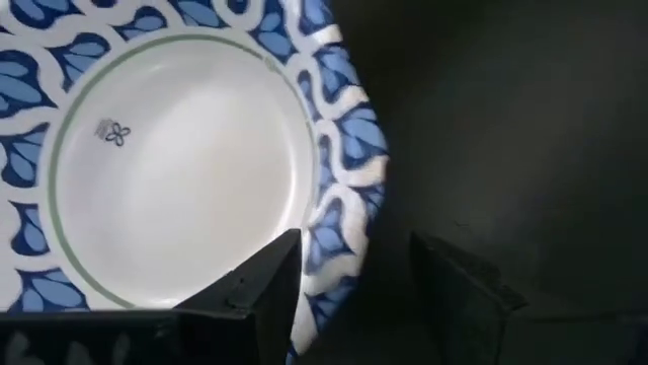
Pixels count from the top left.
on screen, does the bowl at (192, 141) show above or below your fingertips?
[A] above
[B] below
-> A
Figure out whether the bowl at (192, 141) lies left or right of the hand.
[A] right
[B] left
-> B
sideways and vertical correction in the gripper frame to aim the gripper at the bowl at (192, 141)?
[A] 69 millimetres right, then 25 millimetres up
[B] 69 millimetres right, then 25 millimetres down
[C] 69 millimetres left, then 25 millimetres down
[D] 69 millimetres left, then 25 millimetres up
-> D
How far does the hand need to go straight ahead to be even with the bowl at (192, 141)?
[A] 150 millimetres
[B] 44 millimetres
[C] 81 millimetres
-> B
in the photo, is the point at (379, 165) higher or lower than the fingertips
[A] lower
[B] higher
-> B
